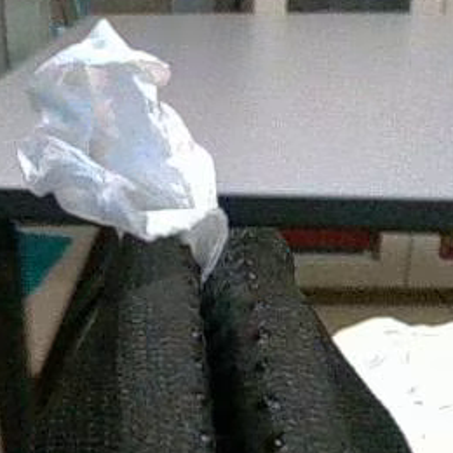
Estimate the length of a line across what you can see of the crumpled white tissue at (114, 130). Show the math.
Physical size ≈ 2.7 cm
Endpoints: (29, 87), (214, 180)
Size in the image = sqrt((214 - 29)^2 + (180 - 87)^2) = 207 px
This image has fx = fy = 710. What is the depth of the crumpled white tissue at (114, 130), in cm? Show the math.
Depth = focal length * physical size / size in the image = 710 * 2.7 / 207 = 9.3 cm
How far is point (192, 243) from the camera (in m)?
0.085
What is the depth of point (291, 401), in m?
0.062
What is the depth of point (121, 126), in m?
0.088
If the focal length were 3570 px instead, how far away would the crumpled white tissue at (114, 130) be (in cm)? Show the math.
Depth = focal length * physical size / size in the image = 3570 * 2.7 / 207 = 46.6 cm
